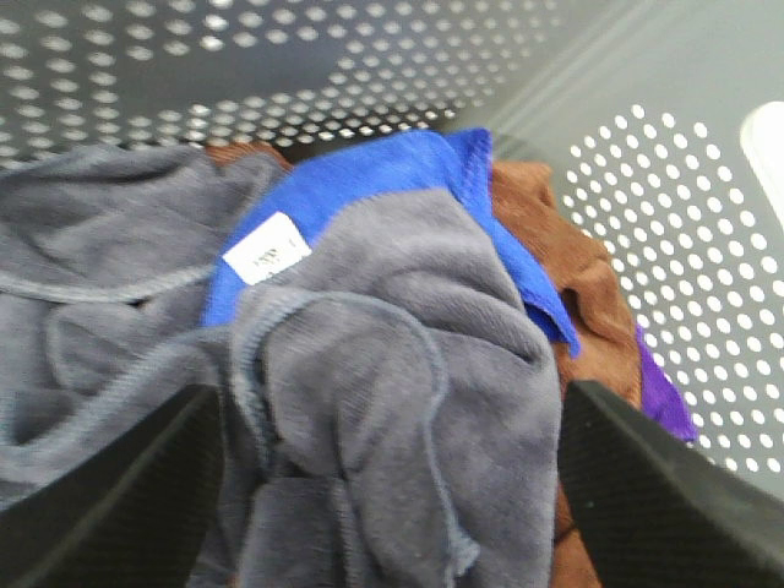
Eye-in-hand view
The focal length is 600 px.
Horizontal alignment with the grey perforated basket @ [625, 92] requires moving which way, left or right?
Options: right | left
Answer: right
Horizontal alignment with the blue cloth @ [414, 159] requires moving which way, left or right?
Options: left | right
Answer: right
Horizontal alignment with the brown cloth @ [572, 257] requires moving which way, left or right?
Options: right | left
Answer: right
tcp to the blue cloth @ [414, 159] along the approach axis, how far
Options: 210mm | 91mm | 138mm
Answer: 138mm
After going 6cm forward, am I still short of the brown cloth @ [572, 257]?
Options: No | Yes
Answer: Yes
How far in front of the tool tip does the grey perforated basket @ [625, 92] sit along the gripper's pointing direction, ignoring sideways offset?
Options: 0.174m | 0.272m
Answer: 0.174m
